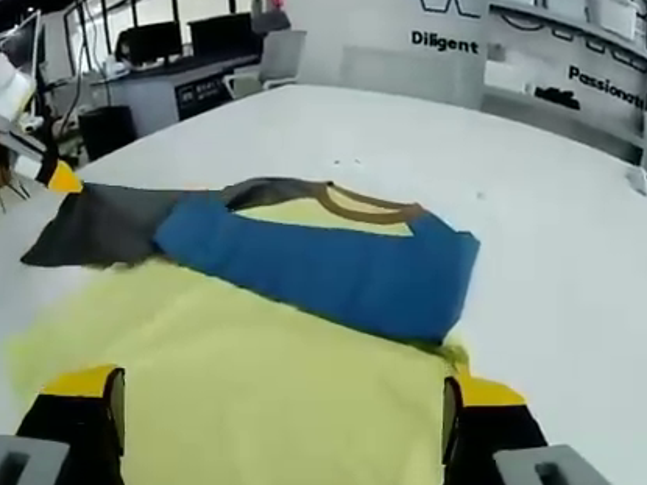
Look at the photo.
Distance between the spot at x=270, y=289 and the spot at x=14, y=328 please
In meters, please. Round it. approximately 0.28 meters
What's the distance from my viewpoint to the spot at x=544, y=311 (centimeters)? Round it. approximately 27 centimeters
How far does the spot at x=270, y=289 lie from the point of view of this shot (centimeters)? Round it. approximately 29 centimeters
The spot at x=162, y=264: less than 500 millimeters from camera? yes
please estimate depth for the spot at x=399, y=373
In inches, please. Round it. approximately 9 inches
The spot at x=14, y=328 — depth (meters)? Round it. approximately 0.22 meters
